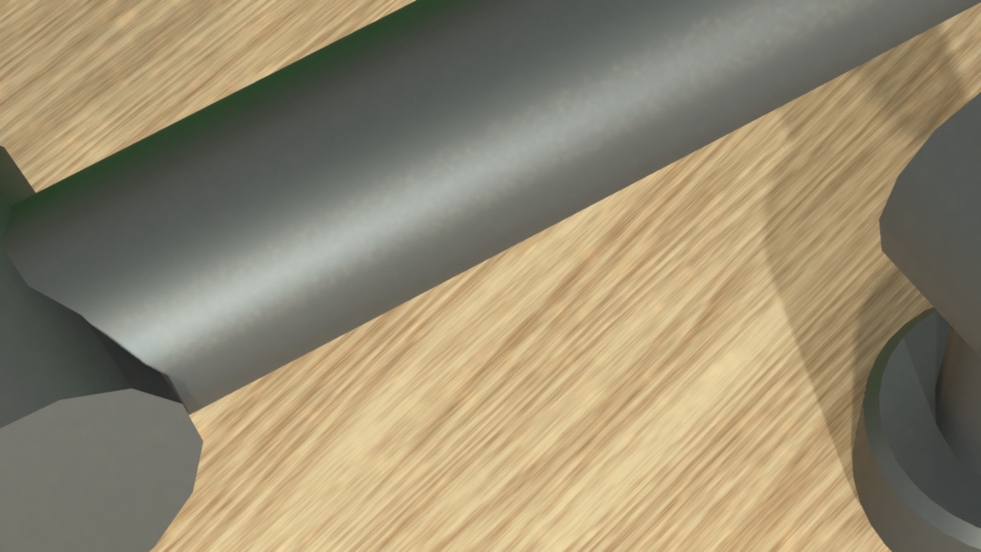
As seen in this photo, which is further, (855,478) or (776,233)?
(776,233)

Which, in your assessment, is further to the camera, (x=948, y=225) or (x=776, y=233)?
(x=776, y=233)

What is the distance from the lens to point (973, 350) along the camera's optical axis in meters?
0.73

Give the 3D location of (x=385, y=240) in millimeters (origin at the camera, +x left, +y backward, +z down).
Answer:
(21, -535, -7)

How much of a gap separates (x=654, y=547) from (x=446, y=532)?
0.200ft

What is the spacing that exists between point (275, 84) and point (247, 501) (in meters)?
0.27

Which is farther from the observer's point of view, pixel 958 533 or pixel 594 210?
pixel 594 210

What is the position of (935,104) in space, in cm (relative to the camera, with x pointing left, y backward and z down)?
(-14.8, -88.9, -5.7)

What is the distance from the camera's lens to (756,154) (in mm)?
875

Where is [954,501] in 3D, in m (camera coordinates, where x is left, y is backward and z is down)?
(-0.130, -0.752, 0.063)

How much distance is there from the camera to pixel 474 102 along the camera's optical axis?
535 mm

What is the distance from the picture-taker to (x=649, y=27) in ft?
1.77

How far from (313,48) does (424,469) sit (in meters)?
0.17

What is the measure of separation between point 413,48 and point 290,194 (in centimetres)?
3.9

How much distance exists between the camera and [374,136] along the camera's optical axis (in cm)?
53.3

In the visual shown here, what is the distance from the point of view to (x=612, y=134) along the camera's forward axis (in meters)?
0.54

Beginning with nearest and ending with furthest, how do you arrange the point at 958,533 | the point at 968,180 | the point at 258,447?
the point at 968,180 < the point at 958,533 < the point at 258,447

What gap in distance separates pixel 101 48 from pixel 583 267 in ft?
0.60

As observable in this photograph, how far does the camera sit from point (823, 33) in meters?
0.55

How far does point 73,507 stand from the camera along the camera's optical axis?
1.743ft

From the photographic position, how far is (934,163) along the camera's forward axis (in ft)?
2.31

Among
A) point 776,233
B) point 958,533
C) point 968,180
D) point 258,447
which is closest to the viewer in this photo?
point 968,180
